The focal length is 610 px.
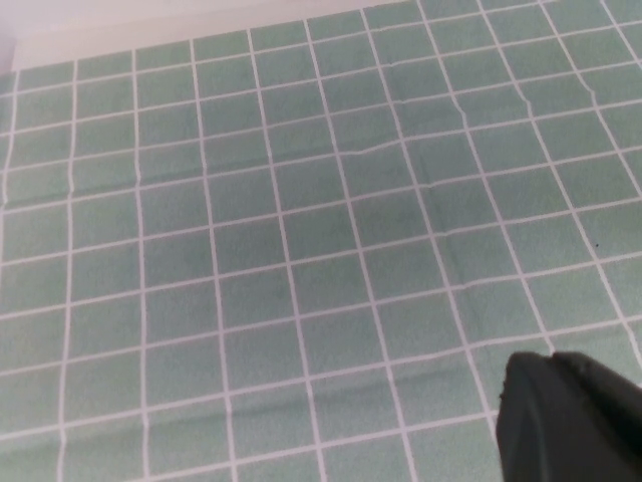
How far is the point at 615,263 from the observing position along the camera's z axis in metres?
0.44

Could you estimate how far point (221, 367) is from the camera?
40.8 centimetres

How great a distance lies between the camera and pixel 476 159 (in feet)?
1.63

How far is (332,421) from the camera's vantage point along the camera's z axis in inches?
15.11

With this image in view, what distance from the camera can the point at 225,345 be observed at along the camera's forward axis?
16.39 inches

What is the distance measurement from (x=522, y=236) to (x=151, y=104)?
339mm

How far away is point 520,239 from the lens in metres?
0.45

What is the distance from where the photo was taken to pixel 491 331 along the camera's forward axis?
0.41 meters

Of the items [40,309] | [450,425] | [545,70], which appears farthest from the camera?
[545,70]

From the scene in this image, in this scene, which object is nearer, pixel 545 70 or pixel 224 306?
pixel 224 306

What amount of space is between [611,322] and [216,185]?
1.014 ft

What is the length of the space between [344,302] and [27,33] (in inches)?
17.09

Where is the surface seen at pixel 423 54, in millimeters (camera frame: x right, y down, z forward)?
(103, -184, 575)

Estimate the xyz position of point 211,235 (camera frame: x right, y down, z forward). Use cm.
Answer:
(-8.0, -1.1, 46.8)

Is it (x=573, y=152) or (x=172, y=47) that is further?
(x=172, y=47)

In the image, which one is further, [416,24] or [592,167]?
[416,24]

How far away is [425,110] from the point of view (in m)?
0.53

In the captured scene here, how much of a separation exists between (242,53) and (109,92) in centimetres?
12.9

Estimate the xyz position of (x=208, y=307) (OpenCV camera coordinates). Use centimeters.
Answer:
(-7.6, 4.1, 43.3)

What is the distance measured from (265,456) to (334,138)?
26.9 centimetres

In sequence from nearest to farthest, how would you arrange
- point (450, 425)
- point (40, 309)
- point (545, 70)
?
1. point (450, 425)
2. point (40, 309)
3. point (545, 70)

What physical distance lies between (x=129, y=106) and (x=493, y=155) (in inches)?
12.63

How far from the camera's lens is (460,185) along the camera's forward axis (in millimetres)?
484
